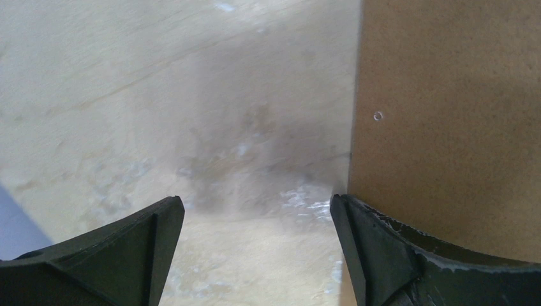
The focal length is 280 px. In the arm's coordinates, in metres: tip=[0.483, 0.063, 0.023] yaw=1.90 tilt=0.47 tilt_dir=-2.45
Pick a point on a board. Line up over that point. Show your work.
Board: pixel (446, 95)
Spot straight below the gripper: (263, 193)
Gap right in the image ≈ 0.082 m
Gap up in the image ≈ 0.060 m
Image right, in the arm's axes = (cos(yaw), sin(yaw)) = (cos(1.90), sin(1.90)) = (-0.323, 0.946)
Image up, in the arm's axes = (-sin(yaw), cos(yaw)) = (-0.946, -0.323)
Move = gap right × image right + gap up × image up = 0.082 × (-0.323, 0.946) + 0.060 × (-0.946, -0.323) = (-0.083, 0.058) m
Goal = tip + move = (0.483, 0.063) + (-0.083, 0.058) = (0.400, 0.121) m
Length of the move = √((-0.083)² + 0.058²) = 0.101 m
Lined up already (within 0.02 m)? 0.101 ≥ 0.02, so no
